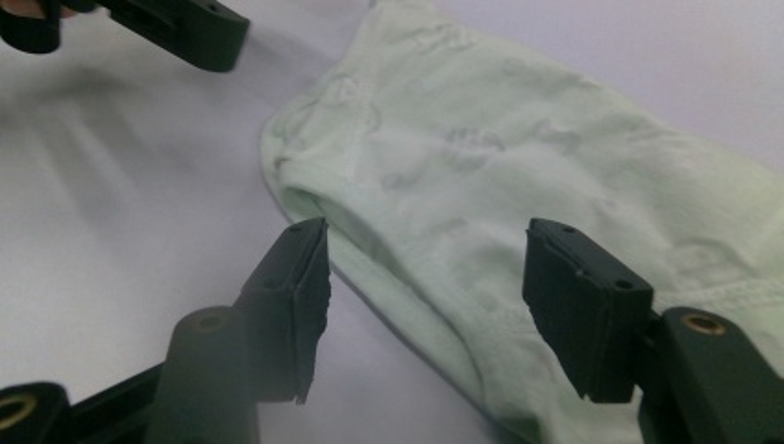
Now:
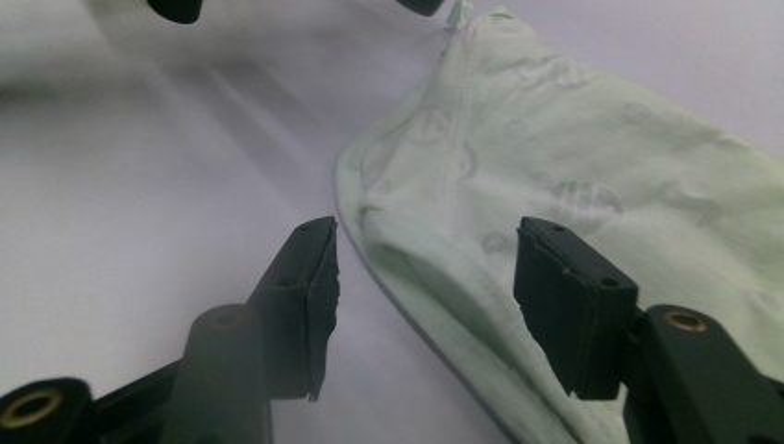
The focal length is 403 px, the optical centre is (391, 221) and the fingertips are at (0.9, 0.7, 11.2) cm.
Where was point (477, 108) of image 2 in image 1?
[381, 73]
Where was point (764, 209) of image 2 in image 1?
[611, 135]
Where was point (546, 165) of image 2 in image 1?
[439, 116]
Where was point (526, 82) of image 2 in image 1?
[422, 47]
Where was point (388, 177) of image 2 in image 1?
[303, 136]
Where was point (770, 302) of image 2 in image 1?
[612, 206]
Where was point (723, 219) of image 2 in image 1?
[582, 146]
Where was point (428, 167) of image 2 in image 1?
[339, 126]
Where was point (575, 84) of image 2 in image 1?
[464, 46]
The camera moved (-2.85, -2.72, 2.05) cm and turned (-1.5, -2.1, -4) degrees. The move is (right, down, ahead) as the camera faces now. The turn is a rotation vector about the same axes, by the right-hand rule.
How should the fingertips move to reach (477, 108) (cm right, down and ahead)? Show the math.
In image 1: (381, 73)
Lens distortion: small
Corrected for the turn = (381, 73) rotated by (1.5, 2.1, 4) degrees = (407, 61)
Shift in x = 407 - 477 = -70 px
Pixels from centre = 407 - 391 = 16 px
Depth = (focal length × move right - pixels from centre × move ahead) / shift = (403 × (-2.85) - 16 × 2.05) / (-70) = (-1148.55 - 32.8) / (-70) = -1181.35 / (-70) = 16.9 cm
Right of the camera = (x - centre x) × depth / focal length = (477 - 391) × 16.9 / 403 = 3.6 cm
Down from the camera = (y - centre y) × depth / focal length = (108 - 221) × 16.9 / 403 = -4.7 cm
From the fingertips = (right, down, depth) - fingertips = (3.6, -4.7, 16.9) - (0.9, 0.7, 11.2) = (2.7, -5.4, 5.7) cm
Is that point where the fingertips would close? no
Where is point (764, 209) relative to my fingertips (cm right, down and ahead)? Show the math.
In image 1: (611, 135)
Lens distortion: small
Corrected for the turn = (611, 135) rotated by (1.5, 2.1, 4) degrees = (638, 138)
Shift in x = 638 - 764 = -126 px
Pixels from centre = 638 - 391 = 247 px
Depth = (focal length × move right - pixels from centre × move ahead) / shift = (403 × (-2.85) - 247 × 2.05) / (-126) = (-1148.55 - 506.35) / (-126) = -1654.9 / (-126) = 13.1 cm
Right of the camera = (x - centre x) × depth / focal length = (764 - 391) × 13.1 / 403 = 12.1 cm
Down from the camera = (y - centre y) × depth / focal length = (209 - 221) × 13.1 / 403 = -0.4 cm
From the fingertips = (right, down, depth) - fingertips = (12.1, -0.4, 13.1) - (0.9, 0.7, 11.2) = (11.2, -1.1, 1.9) cm
Is that point where the fingertips would close? no
